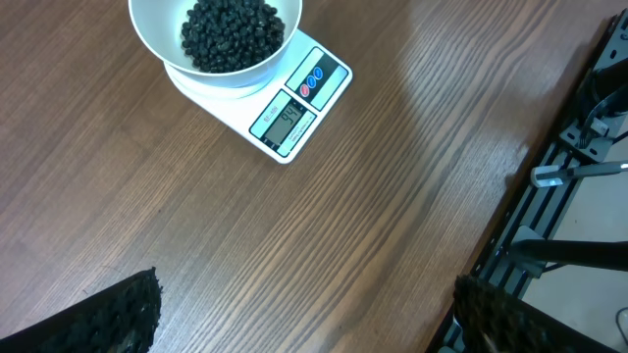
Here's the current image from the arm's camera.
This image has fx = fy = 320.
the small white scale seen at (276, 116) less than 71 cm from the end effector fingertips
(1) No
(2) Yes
(2)
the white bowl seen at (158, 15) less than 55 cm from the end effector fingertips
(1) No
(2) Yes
(2)
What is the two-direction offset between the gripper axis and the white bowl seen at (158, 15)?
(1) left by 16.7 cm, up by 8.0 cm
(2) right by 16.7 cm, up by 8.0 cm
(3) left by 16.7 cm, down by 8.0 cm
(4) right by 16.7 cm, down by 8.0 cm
(1)
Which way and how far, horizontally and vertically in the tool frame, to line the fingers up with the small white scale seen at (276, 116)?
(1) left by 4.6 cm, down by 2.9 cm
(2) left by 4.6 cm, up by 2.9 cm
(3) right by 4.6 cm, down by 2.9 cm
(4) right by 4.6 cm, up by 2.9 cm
(1)
